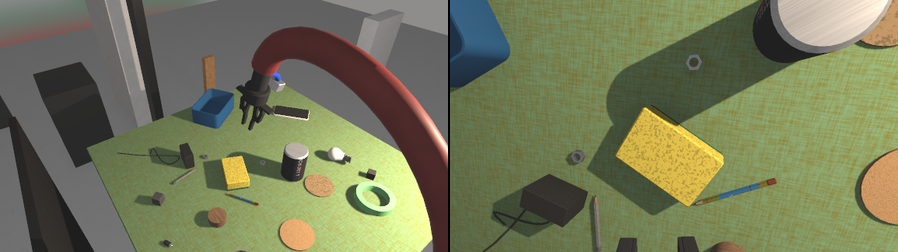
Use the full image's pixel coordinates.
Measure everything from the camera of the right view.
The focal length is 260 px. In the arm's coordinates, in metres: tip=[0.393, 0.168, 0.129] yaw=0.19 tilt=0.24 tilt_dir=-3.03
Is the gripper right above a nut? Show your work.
Nut: pixel (689, 62)
Going straight down, the gripper lands at: (694, 149)
Error right in the image ≈ -0.010 m
Error up in the image ≈ 0.095 m
Image right, in the arm's axes = (cos(yaw), sin(yaw)) = (cos(0.19), sin(0.19)) = (0.982, 0.189)
Image up, in the arm's axes = (-sin(yaw), cos(yaw)) = (-0.189, 0.982)
Move = error right · image right + error up · image up = -0.010 · (0.982, 0.189) + 0.095 · (-0.189, 0.982) = (-0.028, 0.091) m
Goal = tip + move = (0.393, 0.168) + (-0.028, 0.091) = (0.365, 0.259) m
Length of the move = √((-0.028)² + 0.091²) = 0.095 m
Lined up (within 0.02 m)? 0.095 ≥ 0.02, so no
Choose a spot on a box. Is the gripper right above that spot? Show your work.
Box: pixel (553, 199)
Going straight down, the gripper lands at: (694, 149)
Error right in the image ≈ -0.180 m
Error up in the image ≈ -0.072 m
Image right, in the arm's axes = (cos(yaw), sin(yaw)) = (cos(0.19), sin(0.19)) = (0.982, 0.189)
Image up, in the arm's axes = (-sin(yaw), cos(yaw)) = (-0.189, 0.982)
Move = error right · image right + error up · image up = -0.180 · (0.982, 0.189) + (-0.072) · (-0.189, 0.982) = (-0.163, -0.105) m
Goal = tip + move = (0.393, 0.168) + (-0.163, -0.105) = (0.230, 0.063) m
Length of the move = √((-0.163)² + (-0.105)²) = 0.194 m
Lined up (within 0.02 m)? 0.194 ≥ 0.02, so no
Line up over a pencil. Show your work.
Pencil: pixel (738, 191)
Going straight down, the gripper lands at: (694, 149)
Error right in the image ≈ 0.055 m
Error up in the image ≈ -0.060 m
Image right, in the arm's axes = (cos(yaw), sin(yaw)) = (cos(0.19), sin(0.19)) = (0.982, 0.189)
Image up, in the arm's axes = (-sin(yaw), cos(yaw)) = (-0.189, 0.982)
Move = error right · image right + error up · image up = 0.055 · (0.982, 0.189) + (-0.060) · (-0.189, 0.982) = (0.065, -0.049) m
Goal = tip + move = (0.393, 0.168) + (0.065, -0.049) = (0.458, 0.119) m
Length of the move = √(0.065² + (-0.049)²) = 0.081 m
Already lined up (within 0.02 m)? 0.081 ≥ 0.02, so no
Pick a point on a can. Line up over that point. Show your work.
Can: pixel (820, 12)
Going straight down, the gripper lands at: (694, 149)
Error right in the image ≈ 0.088 m
Error up in the image ≈ 0.117 m
Image right, in the arm's axes = (cos(yaw), sin(yaw)) = (cos(0.19), sin(0.19)) = (0.982, 0.189)
Image up, in the arm's axes = (-sin(yaw), cos(yaw)) = (-0.189, 0.982)
Move = error right · image right + error up · image up = 0.088 · (0.982, 0.189) + 0.117 · (-0.189, 0.982) = (0.064, 0.132) m
Goal = tip + move = (0.393, 0.168) + (0.064, 0.132) = (0.457, 0.300) m
Length of the move = √(0.064² + 0.132²) = 0.147 m
Already lined up (within 0.02 m)? 0.147 ≥ 0.02, so no
